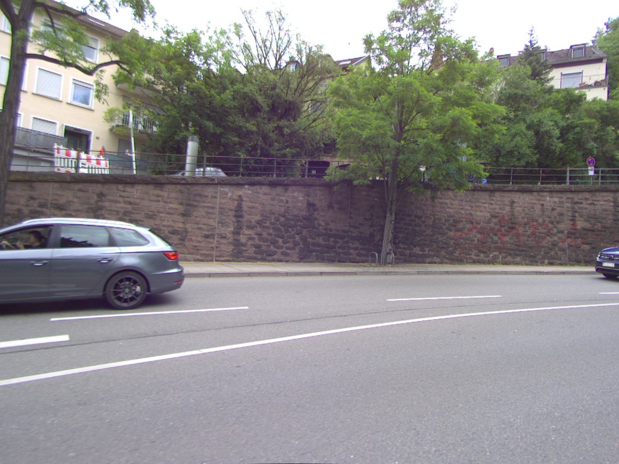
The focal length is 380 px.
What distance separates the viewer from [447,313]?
680cm

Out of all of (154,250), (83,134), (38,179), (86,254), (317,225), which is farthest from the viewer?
(83,134)

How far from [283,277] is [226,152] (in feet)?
43.5

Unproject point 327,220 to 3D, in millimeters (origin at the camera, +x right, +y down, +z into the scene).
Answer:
(775, -466, 16735)

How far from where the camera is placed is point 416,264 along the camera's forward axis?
1494 cm

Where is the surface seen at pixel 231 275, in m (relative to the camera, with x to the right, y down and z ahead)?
(-2.16, 1.16, 10.45)

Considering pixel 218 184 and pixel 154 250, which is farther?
pixel 218 184

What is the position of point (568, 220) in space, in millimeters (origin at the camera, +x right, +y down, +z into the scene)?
(12596, -509, 19028)

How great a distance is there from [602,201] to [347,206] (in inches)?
507

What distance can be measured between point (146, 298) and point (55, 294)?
1367mm

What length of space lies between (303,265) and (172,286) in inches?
264

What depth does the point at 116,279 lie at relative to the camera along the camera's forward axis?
6146mm

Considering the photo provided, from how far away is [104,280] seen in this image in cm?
604

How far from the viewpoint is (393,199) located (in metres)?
17.8

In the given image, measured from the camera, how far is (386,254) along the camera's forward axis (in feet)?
55.8

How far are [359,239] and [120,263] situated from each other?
1214cm

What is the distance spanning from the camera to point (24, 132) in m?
19.3

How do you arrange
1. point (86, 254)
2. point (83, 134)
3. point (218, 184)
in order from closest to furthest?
point (86, 254), point (218, 184), point (83, 134)

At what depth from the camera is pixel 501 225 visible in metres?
18.7

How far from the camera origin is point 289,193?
16369mm

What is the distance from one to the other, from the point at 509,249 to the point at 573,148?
14456 mm

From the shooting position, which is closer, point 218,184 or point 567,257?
point 218,184

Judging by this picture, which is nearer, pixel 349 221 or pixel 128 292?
pixel 128 292
